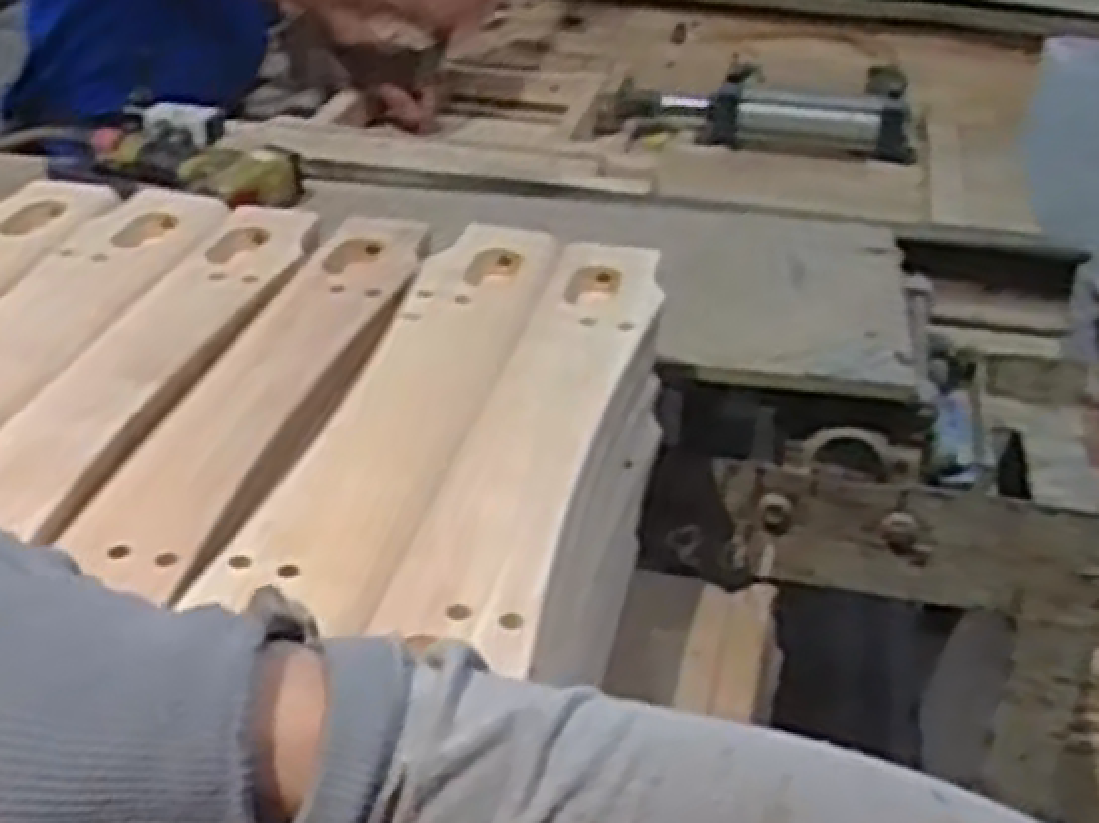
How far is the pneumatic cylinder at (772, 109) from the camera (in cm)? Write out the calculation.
Edge pixels: (597, 113), (911, 119)
Real size: about 38.5 cm
Apparent size = sqrt((911 - 597)^2 + (119 - 113)^2) = 314 px
Focal length: about 1400 px
Depth = focal length * real size / apparent size = 1400 * 38.5 / 314 = 171.7 cm
